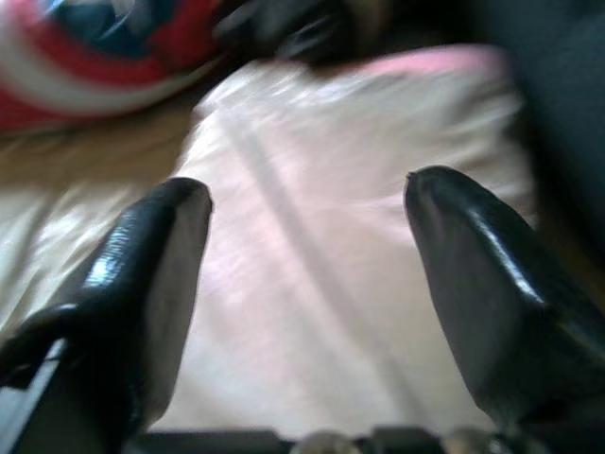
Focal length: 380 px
Query: What's the as-the-crow-flies distance from the surface at (264, 51) to the surface at (416, 125)?
A) 14.8 inches B) 9.0 inches
Result: B
Query: What's the as-the-crow-flies distance from the surface at (18, 290) to the surface at (285, 299)?
A) 3.2 inches B) 6.8 inches C) 14.2 inches
Result: C
Query: What's the as-the-crow-flies distance from the surface at (287, 234) to the surface at (60, 23)?
A) 7.5 inches B) 16.2 inches
Result: B
Query: Which one is farther, camera-wise: the surface at (416, 125) or the surface at (18, 290)?
A) the surface at (18, 290) B) the surface at (416, 125)
Result: A
